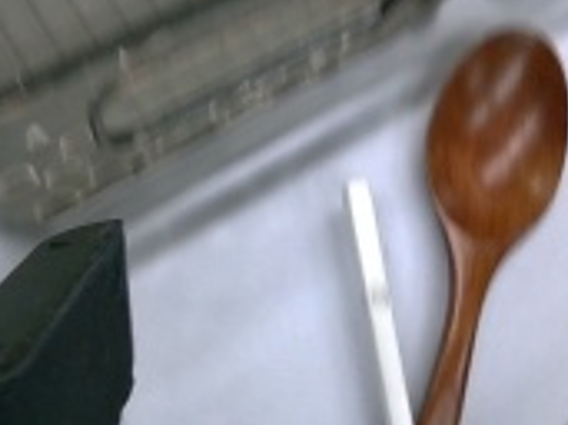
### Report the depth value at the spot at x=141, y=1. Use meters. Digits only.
0.215

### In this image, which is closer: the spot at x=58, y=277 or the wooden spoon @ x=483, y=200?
spot at x=58, y=277

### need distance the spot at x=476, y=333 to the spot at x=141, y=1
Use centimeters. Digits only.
13.6

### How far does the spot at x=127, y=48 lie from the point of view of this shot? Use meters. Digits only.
0.131

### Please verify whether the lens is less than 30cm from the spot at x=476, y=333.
yes

